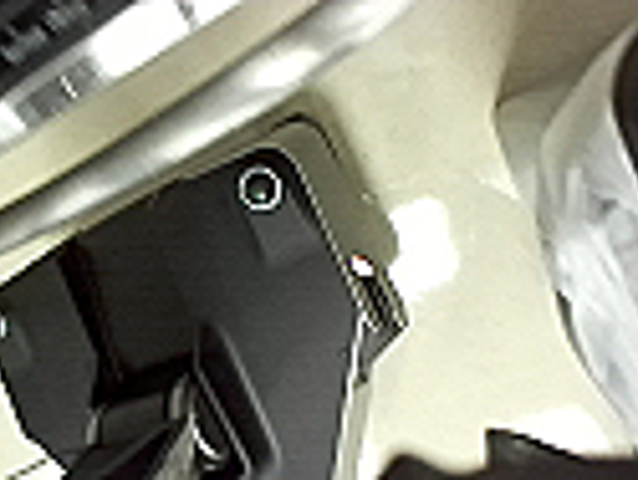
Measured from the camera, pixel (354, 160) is 31.8 in away.
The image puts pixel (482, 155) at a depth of 30.4 in.
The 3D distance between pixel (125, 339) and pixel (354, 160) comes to 18.9 in.
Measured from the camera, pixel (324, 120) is 31.5 in away.
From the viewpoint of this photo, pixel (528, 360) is 33.3 in away.
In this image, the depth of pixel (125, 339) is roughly 27.7 in.
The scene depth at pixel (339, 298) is 22.4 in.
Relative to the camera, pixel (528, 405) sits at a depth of 34.2 in.
